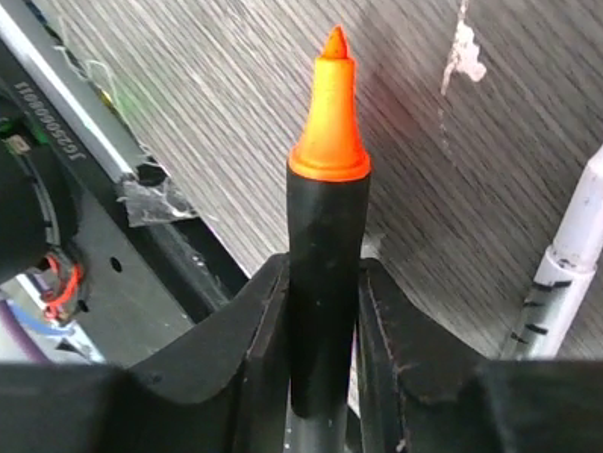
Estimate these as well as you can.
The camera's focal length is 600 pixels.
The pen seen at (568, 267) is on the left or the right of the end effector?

right

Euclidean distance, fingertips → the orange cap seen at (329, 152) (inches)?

1.8

